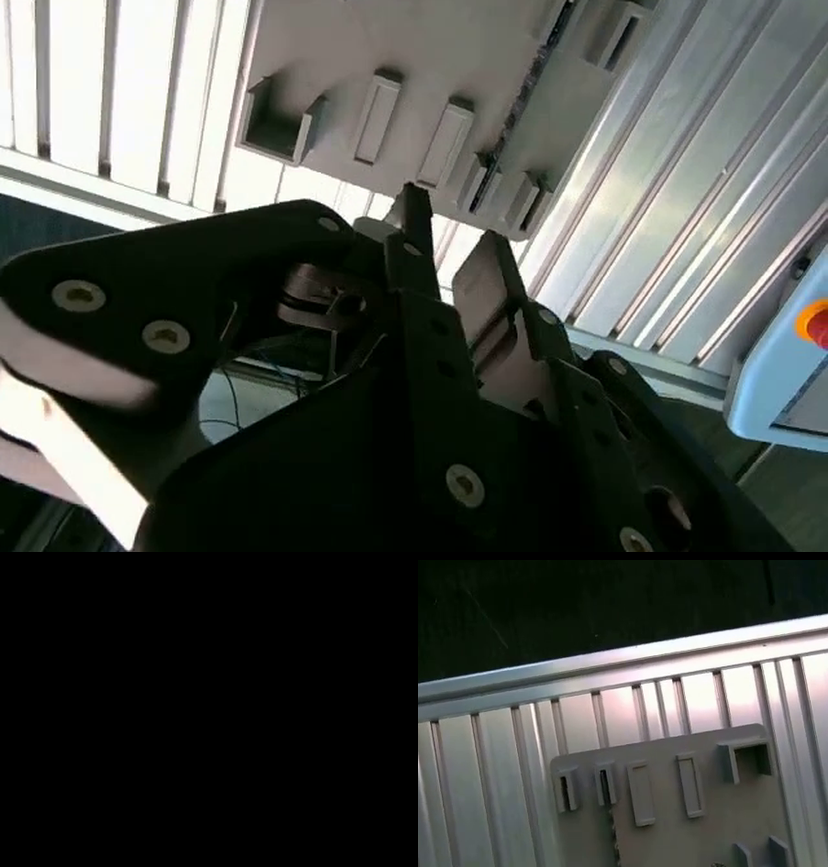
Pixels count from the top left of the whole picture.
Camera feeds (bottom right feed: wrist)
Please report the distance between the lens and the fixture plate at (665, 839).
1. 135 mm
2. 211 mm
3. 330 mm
3. 330 mm
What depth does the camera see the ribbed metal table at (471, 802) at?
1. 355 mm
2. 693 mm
1. 355 mm
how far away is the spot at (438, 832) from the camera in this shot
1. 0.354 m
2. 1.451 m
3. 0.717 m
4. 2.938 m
1. 0.354 m
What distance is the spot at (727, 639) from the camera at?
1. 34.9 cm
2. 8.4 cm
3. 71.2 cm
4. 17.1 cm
1. 34.9 cm
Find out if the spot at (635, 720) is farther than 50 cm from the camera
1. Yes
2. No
2. No
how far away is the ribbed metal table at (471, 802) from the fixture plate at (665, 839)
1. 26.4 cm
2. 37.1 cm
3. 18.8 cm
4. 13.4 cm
3. 18.8 cm
